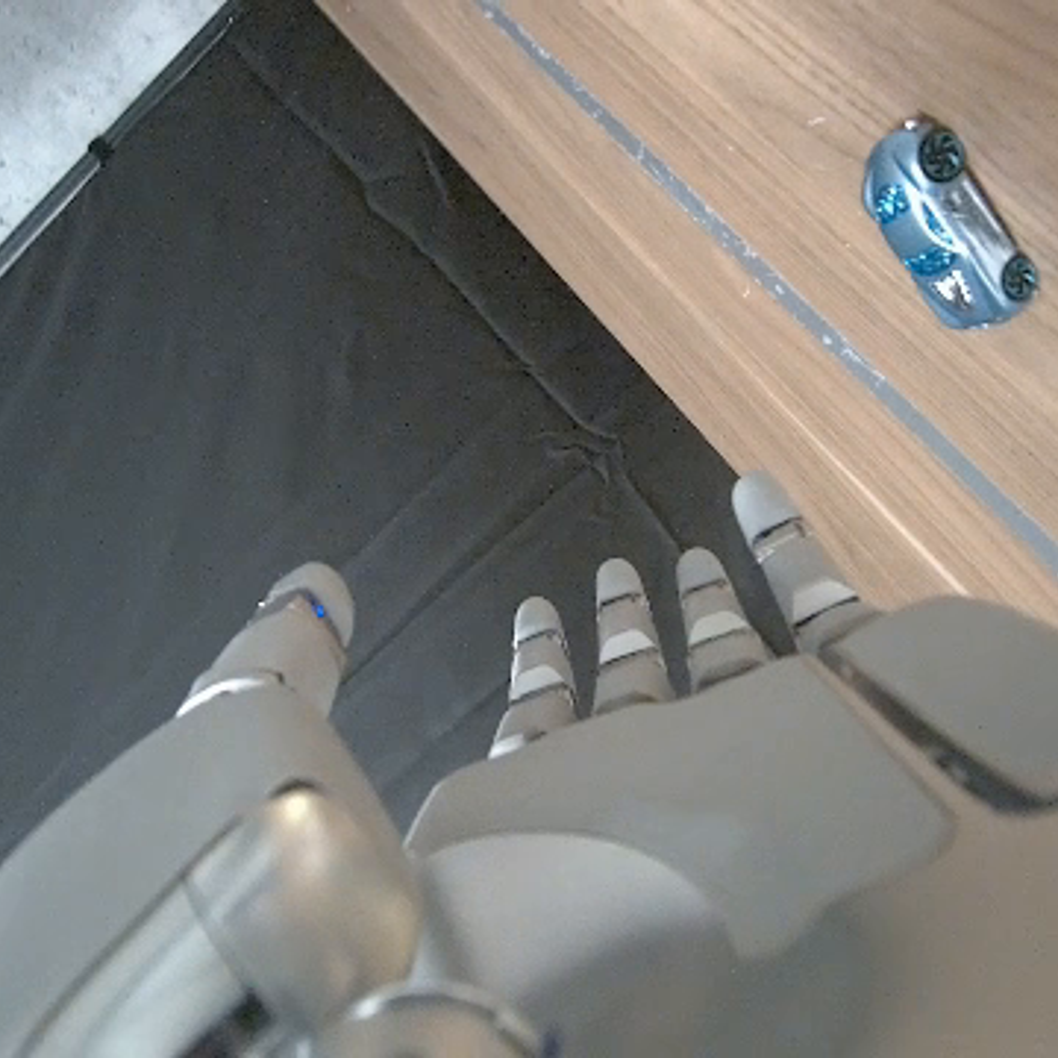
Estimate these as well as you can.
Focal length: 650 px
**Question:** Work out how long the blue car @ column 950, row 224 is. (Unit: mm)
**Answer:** 71 mm

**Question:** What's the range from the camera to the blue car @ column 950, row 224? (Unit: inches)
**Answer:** 8.6 in

